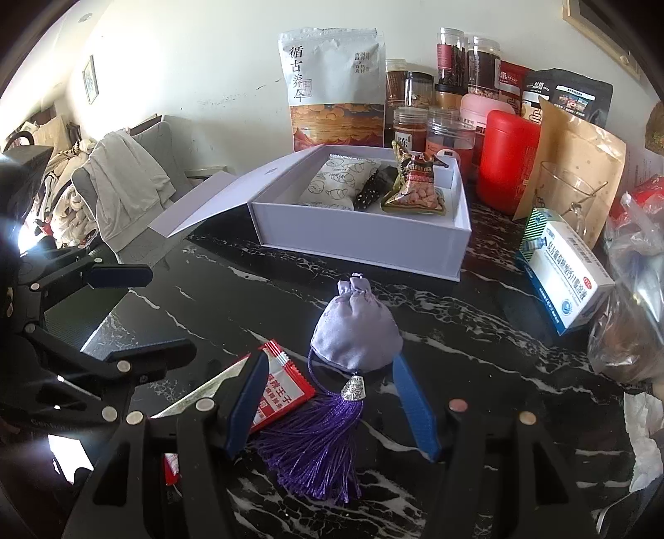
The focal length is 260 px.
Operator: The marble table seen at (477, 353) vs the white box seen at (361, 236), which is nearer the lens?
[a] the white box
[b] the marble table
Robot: [b] the marble table
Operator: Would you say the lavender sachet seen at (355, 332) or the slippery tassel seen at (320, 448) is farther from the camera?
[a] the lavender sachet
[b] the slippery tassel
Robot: [a] the lavender sachet
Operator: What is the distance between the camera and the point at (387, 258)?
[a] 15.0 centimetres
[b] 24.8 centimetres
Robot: [b] 24.8 centimetres
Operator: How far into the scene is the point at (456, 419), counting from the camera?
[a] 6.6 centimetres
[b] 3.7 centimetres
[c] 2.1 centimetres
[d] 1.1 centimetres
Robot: [a] 6.6 centimetres
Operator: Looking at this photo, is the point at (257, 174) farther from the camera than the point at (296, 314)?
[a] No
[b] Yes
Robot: [b] Yes
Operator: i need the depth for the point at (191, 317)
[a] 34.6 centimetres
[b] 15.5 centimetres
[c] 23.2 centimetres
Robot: [c] 23.2 centimetres
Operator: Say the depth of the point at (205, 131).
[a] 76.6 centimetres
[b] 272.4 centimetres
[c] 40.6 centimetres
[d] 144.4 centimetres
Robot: [a] 76.6 centimetres
